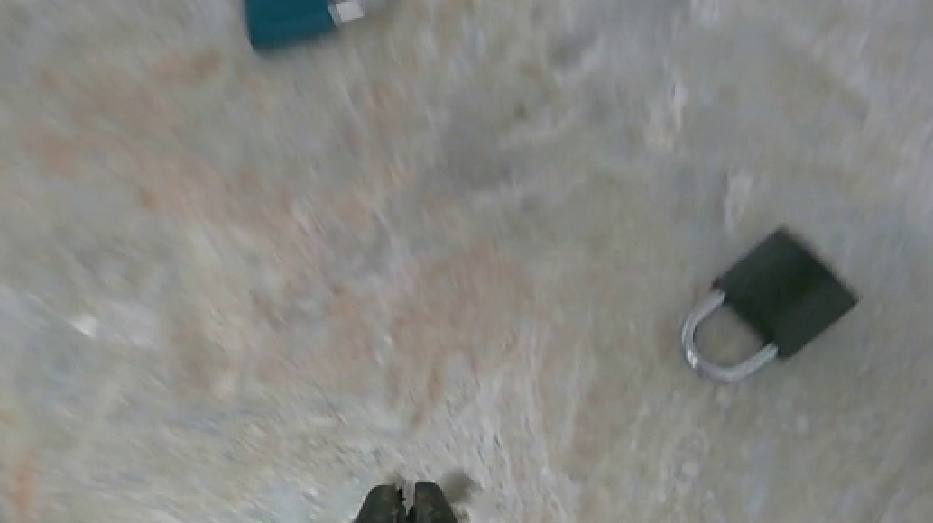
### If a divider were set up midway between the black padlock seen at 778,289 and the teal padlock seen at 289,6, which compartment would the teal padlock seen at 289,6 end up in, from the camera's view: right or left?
Left

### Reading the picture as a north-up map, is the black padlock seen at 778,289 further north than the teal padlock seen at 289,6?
No

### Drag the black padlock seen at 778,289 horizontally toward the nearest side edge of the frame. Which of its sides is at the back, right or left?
Left

